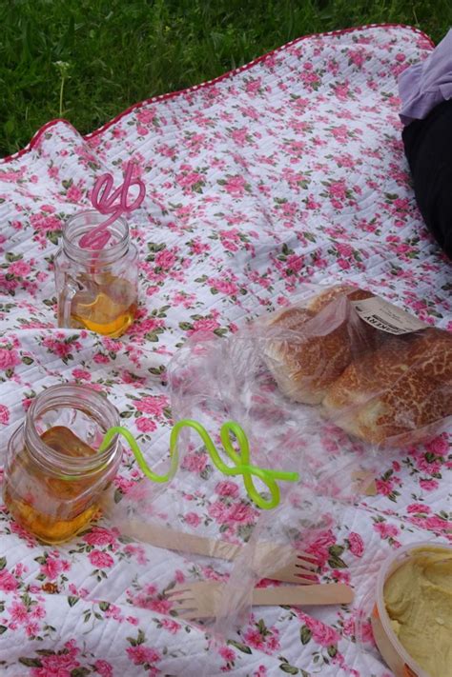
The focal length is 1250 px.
> Not the length, the width: how wide is the glass jar at pixel (96,277), in mm?
That'd be about 74 mm.
> Estimate, in the real 3D scene, the distance from the bread roll at pixel (317,343) to the mason jar at pixel (60,462). Measure in mm.
Roughly 291 mm.
> Determine the distance from the pink curly straw at pixel (110,207) to the green curly straw at pixel (215,459). Measure in mm.
Around 334 mm, point to point.
